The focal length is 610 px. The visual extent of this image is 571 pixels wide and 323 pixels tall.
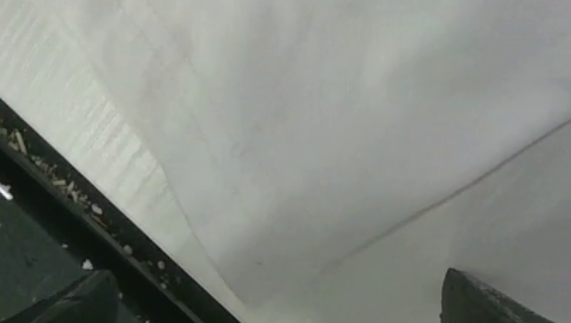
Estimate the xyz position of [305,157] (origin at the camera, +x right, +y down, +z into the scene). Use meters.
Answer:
(0.005, -0.001, 0.154)

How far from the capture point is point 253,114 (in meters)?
0.155

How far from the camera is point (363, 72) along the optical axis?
0.485ft

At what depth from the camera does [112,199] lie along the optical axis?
16.8cm

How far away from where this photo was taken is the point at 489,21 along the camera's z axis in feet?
0.457

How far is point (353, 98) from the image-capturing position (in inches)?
5.87

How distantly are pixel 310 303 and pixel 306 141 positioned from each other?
0.141 feet

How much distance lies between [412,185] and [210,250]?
0.185ft

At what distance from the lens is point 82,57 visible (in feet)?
0.539

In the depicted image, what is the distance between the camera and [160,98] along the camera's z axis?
16.1 cm

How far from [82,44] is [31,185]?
4.3cm

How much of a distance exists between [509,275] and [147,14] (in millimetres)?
111

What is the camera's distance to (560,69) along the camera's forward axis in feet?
0.450

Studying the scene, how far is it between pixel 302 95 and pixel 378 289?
0.174ft

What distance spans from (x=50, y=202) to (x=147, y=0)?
0.063 metres

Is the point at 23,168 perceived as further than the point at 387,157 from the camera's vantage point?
Yes

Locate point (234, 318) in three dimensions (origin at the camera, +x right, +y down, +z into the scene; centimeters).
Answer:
(-1.4, 4.3, 16.5)

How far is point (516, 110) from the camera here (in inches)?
5.53

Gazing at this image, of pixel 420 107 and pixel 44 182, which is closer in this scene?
pixel 420 107

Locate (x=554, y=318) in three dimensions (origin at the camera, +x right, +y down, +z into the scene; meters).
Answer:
(0.066, 0.038, 0.146)
